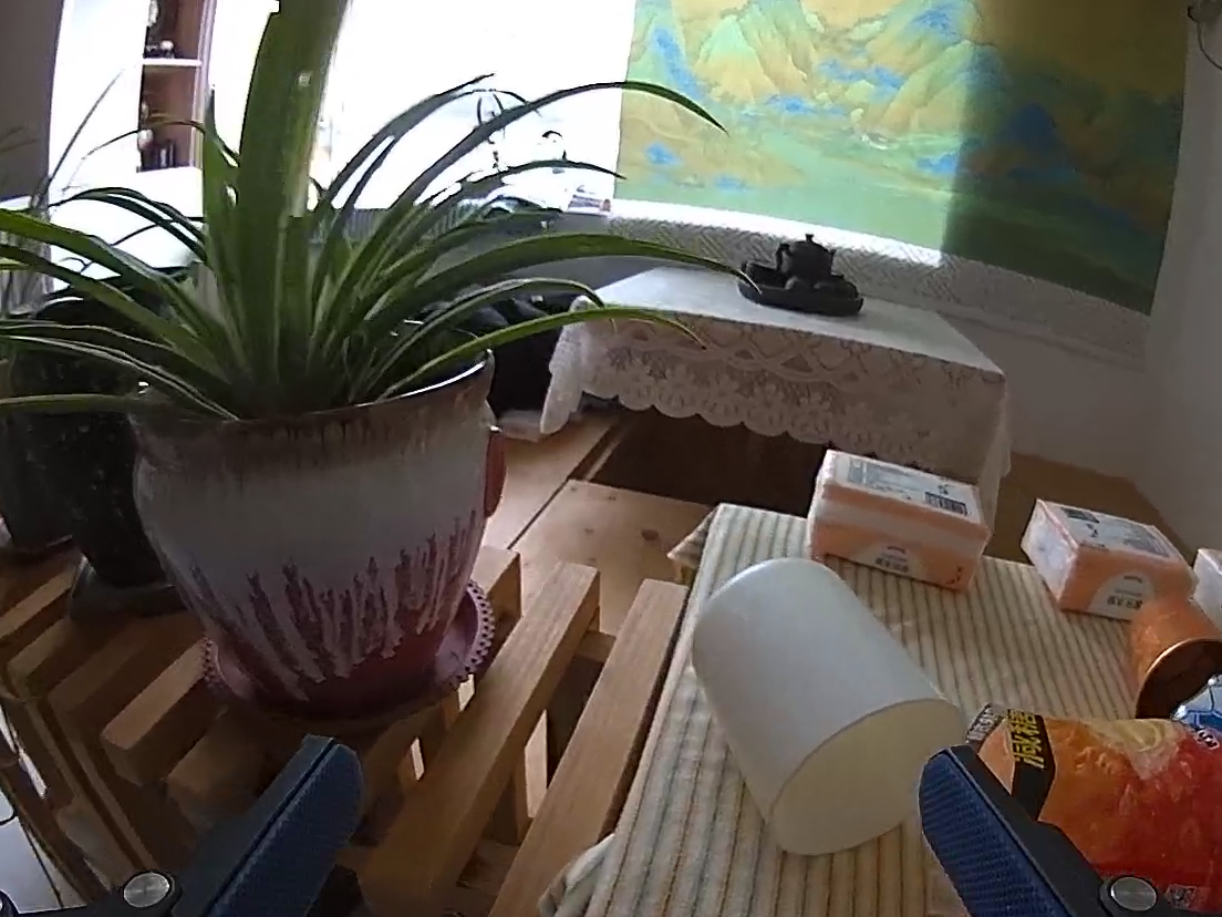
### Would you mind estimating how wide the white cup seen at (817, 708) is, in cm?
6.9 cm

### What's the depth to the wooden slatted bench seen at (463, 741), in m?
0.285 m

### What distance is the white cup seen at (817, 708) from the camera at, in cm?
19.8 cm

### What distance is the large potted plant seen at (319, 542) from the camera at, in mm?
206 mm

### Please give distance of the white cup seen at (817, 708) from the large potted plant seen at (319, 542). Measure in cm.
16.7 cm

